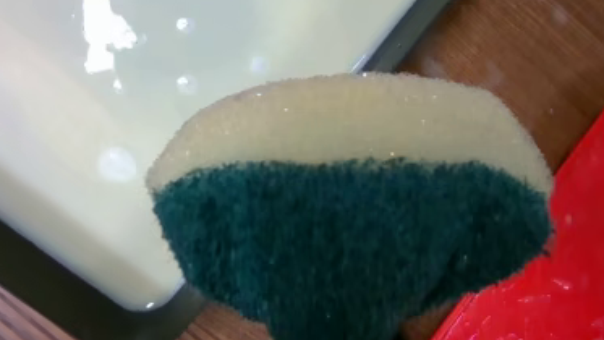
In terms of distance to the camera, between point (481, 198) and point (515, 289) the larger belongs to point (515, 289).
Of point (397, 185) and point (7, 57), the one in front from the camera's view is point (397, 185).
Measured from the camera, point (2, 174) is 0.248 metres away.
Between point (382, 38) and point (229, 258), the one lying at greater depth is point (382, 38).
